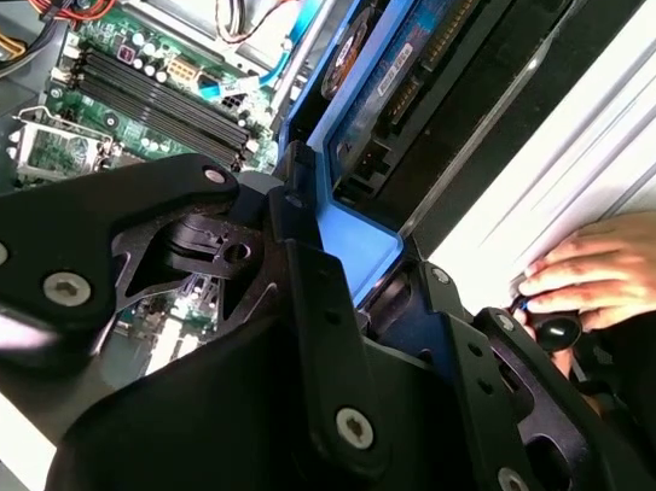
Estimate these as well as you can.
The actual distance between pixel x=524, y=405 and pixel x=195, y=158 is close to 9.3 cm.
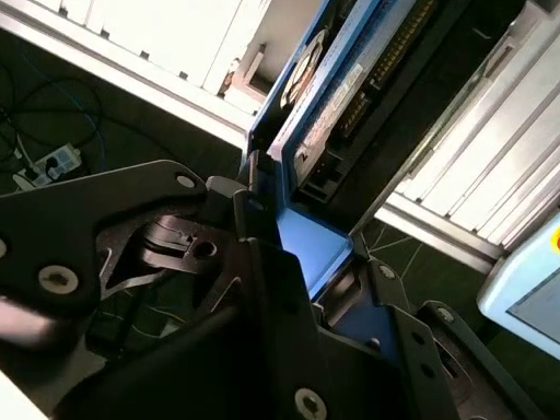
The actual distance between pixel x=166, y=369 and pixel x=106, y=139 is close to 137.0 cm.
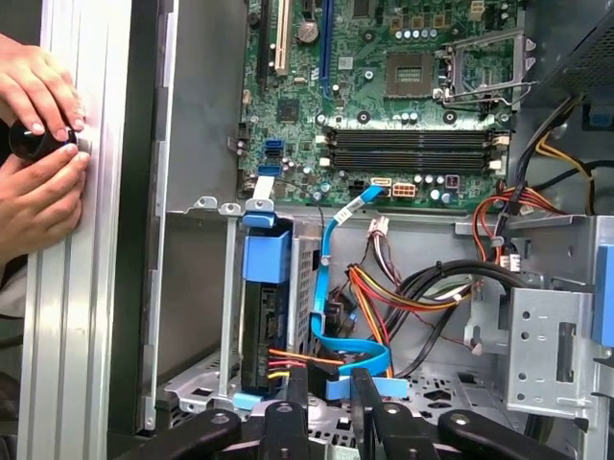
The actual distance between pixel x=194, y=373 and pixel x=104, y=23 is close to 40.6 cm.
